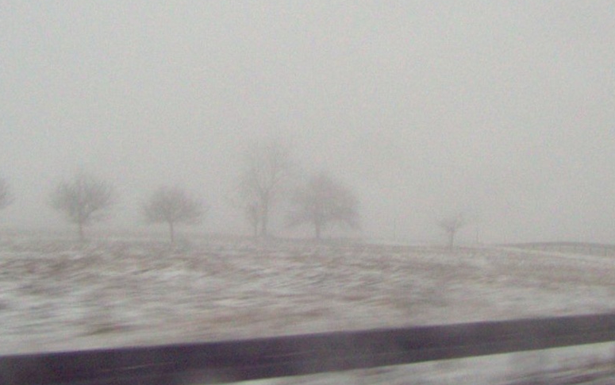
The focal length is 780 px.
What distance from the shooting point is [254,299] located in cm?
1562

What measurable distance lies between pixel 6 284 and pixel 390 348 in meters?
14.2

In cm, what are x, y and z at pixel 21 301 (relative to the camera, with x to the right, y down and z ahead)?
(-541, 198, 1461)

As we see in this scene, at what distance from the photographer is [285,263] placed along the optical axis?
29374 mm

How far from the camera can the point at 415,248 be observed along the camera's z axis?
6.86 m

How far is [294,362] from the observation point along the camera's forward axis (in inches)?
232

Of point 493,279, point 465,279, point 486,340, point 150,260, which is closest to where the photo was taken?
point 486,340

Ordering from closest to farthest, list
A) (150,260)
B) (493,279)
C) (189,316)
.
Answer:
(189,316) → (493,279) → (150,260)

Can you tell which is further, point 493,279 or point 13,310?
point 493,279

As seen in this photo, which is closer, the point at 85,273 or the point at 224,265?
the point at 85,273

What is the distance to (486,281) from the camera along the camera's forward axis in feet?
74.1

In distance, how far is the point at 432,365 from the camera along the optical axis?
35.1 feet

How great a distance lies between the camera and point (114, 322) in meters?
11.5

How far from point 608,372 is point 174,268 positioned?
18632 millimetres

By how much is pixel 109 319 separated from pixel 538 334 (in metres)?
6.38

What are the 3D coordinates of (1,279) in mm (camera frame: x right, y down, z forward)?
(-7635, 2100, 19294)

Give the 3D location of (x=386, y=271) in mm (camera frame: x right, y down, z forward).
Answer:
(2755, 2639, 27154)

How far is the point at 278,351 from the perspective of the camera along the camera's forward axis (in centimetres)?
592

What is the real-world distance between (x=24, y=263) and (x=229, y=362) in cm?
2199

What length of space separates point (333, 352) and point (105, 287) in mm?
12457

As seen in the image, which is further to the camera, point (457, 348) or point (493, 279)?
point (493, 279)

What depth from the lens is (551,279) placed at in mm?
23350

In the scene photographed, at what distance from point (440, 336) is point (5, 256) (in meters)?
25.6
